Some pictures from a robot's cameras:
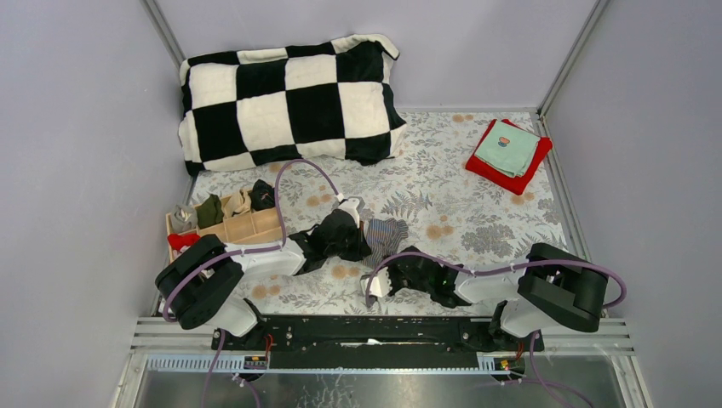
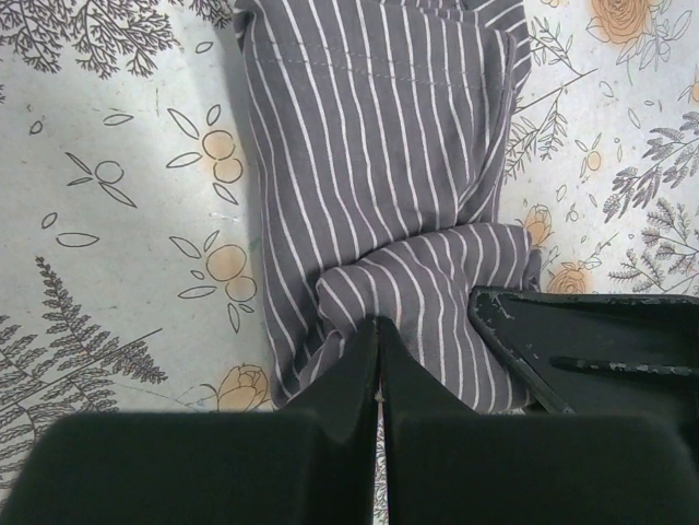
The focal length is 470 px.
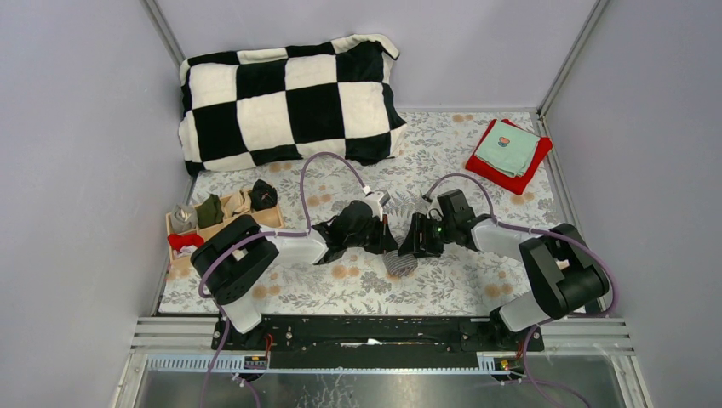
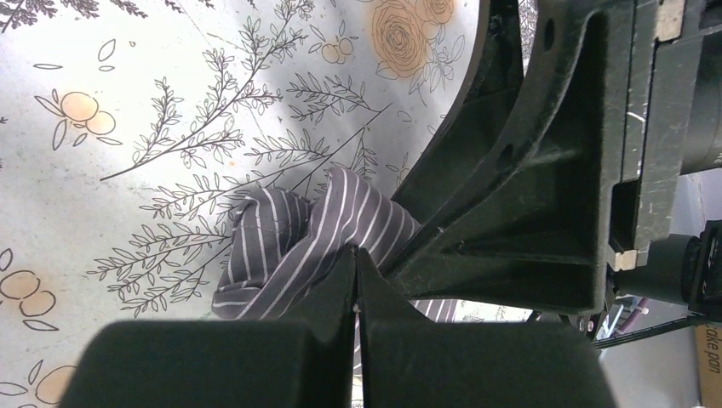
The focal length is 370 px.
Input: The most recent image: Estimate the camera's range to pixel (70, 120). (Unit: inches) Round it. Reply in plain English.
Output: From where the picture was taken, pixel (70, 120) is about 5 inches away.
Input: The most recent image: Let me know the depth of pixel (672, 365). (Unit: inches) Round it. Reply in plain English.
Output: Along the camera's viewing axis, pixel (672, 365) is 21 inches out.
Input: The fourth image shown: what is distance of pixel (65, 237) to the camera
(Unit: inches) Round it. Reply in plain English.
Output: Relative to the camera, pixel (65, 237) sits at a depth of 5 inches.
